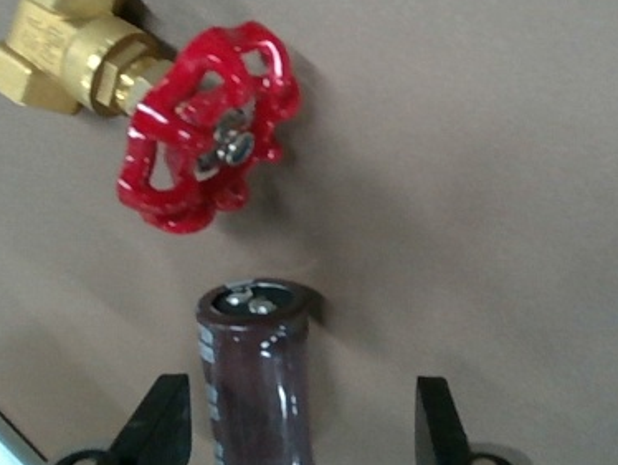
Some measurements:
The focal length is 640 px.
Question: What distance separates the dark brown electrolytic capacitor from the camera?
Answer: 16.8 cm

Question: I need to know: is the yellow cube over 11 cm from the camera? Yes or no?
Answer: No yellow cube in view, so I can't say.

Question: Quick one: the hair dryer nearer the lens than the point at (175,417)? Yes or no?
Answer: No hair dryer in view, so I can't say.

